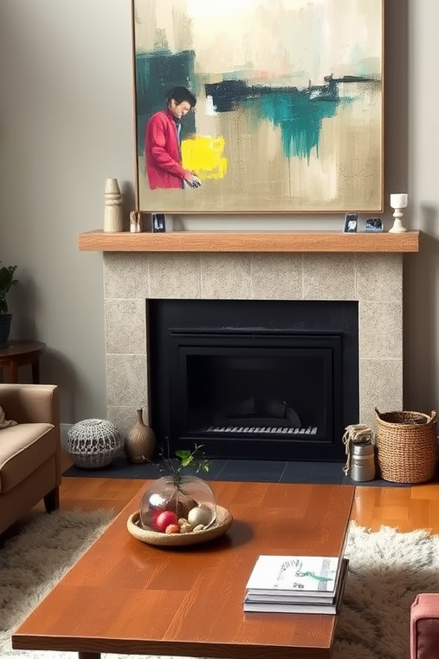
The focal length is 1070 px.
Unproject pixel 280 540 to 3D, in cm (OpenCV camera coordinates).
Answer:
(19, 64, 328)

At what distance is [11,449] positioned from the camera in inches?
168

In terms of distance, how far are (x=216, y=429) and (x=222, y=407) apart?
0.42 ft

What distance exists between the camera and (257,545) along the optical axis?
323 cm

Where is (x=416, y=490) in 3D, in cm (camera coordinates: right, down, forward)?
(92, 75, 498)

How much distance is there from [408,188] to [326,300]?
2.25ft

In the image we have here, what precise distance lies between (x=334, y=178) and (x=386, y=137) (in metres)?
0.33

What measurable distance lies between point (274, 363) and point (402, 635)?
7.53 ft

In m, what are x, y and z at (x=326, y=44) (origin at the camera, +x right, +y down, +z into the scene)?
(0.52, -1.38, 5.11)

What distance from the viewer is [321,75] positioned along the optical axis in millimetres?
5148

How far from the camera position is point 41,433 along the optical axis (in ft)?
14.8

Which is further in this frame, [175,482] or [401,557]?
[401,557]

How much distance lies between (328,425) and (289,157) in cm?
136

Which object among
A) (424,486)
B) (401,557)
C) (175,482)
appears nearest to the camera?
(175,482)

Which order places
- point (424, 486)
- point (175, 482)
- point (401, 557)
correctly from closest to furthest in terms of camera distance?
point (175, 482)
point (401, 557)
point (424, 486)

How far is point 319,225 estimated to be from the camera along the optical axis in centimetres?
533

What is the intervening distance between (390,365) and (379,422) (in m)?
0.31

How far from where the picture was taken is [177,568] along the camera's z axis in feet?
10.1

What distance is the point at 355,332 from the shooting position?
531 cm

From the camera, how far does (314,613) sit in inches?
109

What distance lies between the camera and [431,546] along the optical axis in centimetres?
415

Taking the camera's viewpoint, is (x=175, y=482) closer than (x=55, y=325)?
Yes

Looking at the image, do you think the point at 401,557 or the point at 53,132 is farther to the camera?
the point at 53,132
